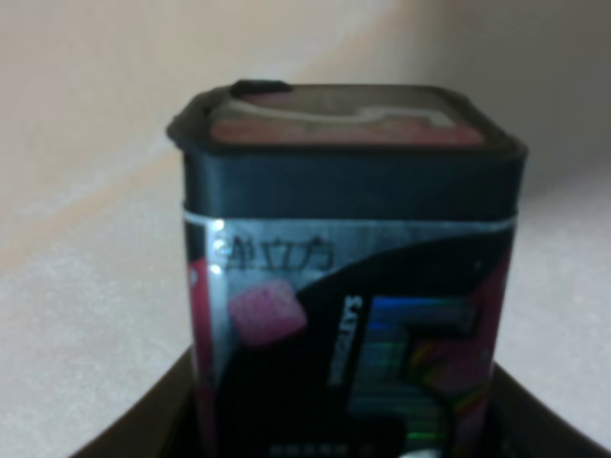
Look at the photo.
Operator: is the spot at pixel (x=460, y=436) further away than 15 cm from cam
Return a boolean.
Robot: false
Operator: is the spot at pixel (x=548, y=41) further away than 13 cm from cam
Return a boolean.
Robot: true
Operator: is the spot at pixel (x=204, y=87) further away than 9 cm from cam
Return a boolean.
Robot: true
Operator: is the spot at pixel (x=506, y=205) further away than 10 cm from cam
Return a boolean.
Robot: false
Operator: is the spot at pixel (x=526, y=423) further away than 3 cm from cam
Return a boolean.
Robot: true
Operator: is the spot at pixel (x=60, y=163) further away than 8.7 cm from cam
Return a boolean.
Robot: true
